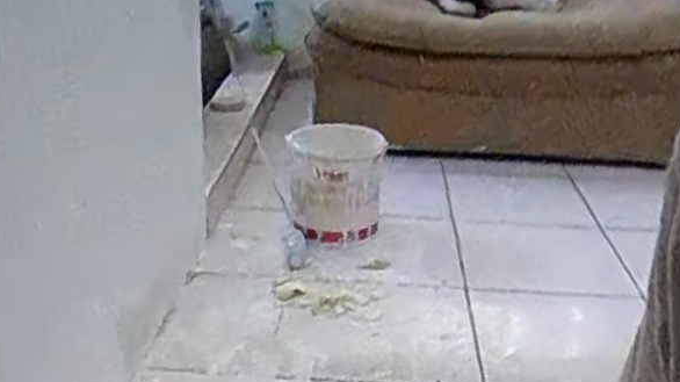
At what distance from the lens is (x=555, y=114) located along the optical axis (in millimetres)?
1953

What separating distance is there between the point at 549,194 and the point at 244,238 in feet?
2.174

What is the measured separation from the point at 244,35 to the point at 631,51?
1085mm

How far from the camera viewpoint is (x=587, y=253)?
152.0 cm

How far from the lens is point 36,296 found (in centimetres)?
171.9

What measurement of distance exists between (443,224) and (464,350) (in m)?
0.420

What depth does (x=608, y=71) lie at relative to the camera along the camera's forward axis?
1.977 meters

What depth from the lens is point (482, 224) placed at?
1630 mm

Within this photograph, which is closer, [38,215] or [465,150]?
[38,215]

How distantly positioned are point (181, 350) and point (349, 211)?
18.99 inches

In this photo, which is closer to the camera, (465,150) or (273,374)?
(273,374)

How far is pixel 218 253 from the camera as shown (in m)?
1.543

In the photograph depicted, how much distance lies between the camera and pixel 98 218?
1.604 m

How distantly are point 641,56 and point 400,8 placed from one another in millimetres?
606

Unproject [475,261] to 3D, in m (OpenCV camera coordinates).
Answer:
(0.248, 0.130, 1.499)

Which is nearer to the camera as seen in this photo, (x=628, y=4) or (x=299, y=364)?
(x=299, y=364)

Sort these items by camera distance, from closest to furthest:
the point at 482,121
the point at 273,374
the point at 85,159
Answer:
the point at 273,374
the point at 85,159
the point at 482,121

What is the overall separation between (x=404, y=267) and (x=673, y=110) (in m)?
0.933

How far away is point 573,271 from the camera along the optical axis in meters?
1.489

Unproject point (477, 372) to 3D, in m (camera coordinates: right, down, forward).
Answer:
(0.196, 0.258, 1.165)

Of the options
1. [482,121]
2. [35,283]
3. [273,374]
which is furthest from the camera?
[482,121]

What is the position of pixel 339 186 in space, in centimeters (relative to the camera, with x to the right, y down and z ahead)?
(-0.1, -0.9, 152.1)

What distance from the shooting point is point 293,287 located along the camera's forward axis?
1.351m
